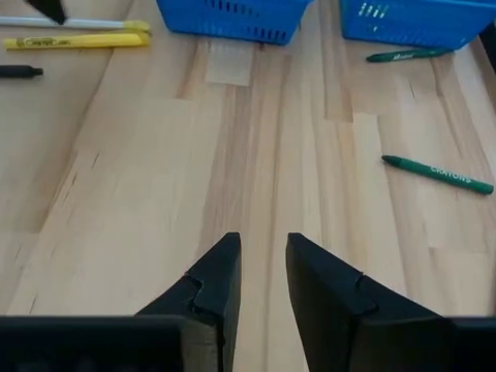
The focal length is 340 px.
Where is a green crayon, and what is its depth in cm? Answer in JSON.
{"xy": [436, 174], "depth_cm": 27.0}
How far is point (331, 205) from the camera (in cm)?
25.5
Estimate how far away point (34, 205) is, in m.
0.241
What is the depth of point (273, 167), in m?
0.269
